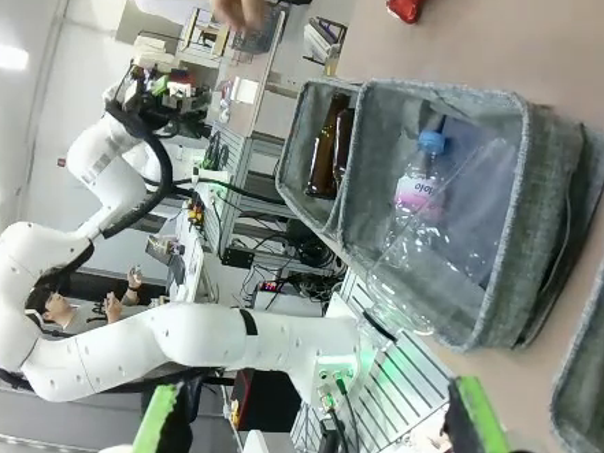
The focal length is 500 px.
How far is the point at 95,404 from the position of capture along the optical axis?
3638 mm

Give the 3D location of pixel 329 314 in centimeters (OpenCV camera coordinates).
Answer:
(6.1, 19.6, 109.7)

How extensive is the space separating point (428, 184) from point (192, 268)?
6.817 ft

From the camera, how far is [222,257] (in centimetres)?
240.4

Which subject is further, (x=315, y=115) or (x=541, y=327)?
(x=315, y=115)

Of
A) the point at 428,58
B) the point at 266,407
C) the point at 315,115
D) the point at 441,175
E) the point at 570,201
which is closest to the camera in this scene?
the point at 570,201

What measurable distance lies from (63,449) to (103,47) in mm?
4022

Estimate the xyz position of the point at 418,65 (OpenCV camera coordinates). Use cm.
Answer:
(17.1, -24.0, 69.2)

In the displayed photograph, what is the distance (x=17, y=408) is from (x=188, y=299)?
213.7 centimetres

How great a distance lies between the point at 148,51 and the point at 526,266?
5.348m

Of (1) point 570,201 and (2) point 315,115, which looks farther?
(2) point 315,115

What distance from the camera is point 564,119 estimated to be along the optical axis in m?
0.388

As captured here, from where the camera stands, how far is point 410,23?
0.708 meters

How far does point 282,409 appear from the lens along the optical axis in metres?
2.361

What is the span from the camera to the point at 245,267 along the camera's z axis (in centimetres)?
246.7

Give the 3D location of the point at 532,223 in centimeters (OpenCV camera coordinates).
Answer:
(17.8, -0.3, 35.5)

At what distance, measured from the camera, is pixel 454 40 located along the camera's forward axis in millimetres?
617

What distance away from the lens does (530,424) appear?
391mm

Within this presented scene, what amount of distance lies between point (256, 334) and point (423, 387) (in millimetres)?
310

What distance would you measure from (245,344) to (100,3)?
5111 mm

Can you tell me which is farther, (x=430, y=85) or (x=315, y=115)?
(x=315, y=115)

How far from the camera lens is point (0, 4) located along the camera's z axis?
9.894ft

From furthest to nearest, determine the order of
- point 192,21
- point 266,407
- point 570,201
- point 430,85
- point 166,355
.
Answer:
point 192,21, point 266,407, point 166,355, point 430,85, point 570,201
